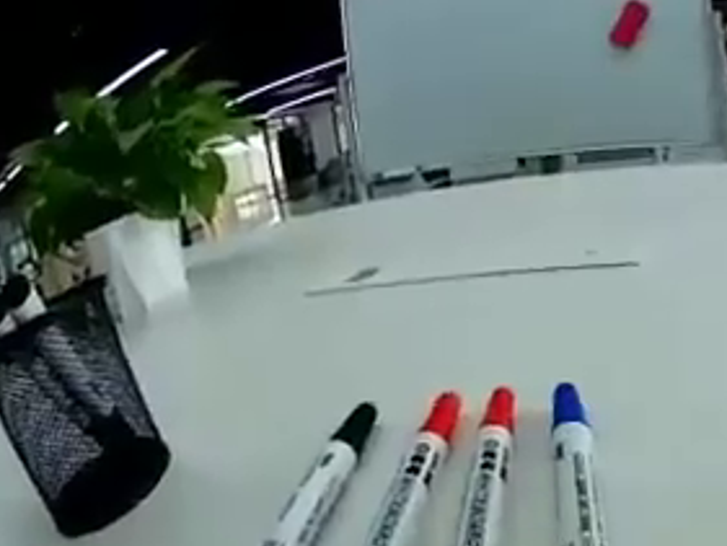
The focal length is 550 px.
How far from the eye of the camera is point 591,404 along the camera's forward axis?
20.0 centimetres

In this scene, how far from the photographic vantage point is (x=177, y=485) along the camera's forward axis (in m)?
0.243

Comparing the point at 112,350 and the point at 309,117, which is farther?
the point at 309,117

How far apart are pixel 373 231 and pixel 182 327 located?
30.8 centimetres

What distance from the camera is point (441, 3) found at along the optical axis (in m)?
1.227

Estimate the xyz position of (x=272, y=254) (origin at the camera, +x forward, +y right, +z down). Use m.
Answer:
(0.806, -0.136, -0.030)

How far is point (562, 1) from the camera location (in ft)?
3.530

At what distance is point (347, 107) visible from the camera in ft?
4.693

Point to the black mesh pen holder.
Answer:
(68, 420)

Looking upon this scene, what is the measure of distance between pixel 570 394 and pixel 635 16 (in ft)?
3.681

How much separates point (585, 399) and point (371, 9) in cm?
134.2

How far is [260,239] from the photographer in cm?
105.3

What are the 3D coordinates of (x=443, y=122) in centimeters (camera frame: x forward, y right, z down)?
(130.7, 17.6, -37.0)

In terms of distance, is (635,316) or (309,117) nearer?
(635,316)

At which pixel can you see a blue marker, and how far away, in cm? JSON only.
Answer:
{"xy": [575, 518], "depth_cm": 12.9}

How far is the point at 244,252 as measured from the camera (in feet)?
3.090

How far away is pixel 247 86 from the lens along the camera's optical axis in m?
5.368

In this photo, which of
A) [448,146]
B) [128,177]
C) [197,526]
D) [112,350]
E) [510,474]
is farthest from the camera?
[448,146]

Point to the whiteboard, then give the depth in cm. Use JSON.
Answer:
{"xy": [521, 40], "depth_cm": 115.1}

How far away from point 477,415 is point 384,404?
0.171 ft
